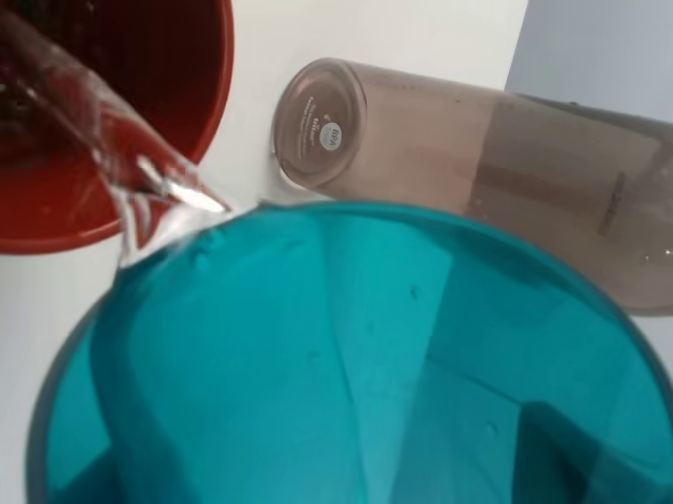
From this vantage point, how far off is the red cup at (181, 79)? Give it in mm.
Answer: around 169 mm
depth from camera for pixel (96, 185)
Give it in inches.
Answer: around 7 in
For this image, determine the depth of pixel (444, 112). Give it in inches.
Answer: around 9 in
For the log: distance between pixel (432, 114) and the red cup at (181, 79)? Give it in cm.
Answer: around 11 cm
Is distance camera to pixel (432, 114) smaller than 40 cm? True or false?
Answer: true
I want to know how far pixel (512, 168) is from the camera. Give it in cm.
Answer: around 22 cm
